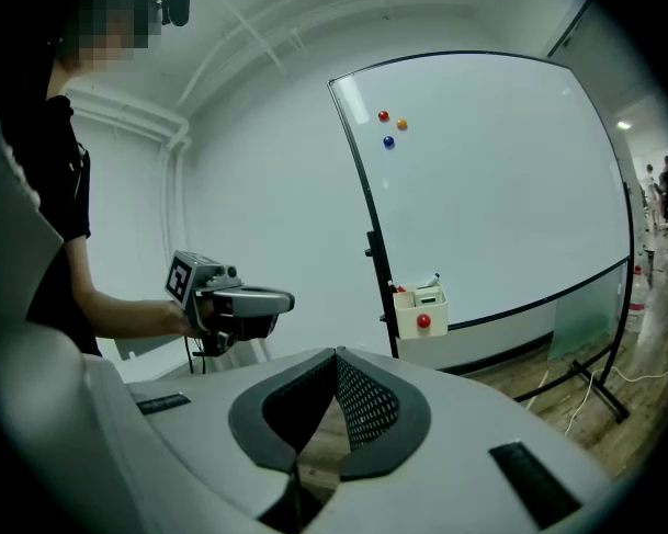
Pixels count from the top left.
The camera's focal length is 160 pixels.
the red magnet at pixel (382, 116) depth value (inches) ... 14.5
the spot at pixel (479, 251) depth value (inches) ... 13.6
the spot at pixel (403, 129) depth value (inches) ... 14.1
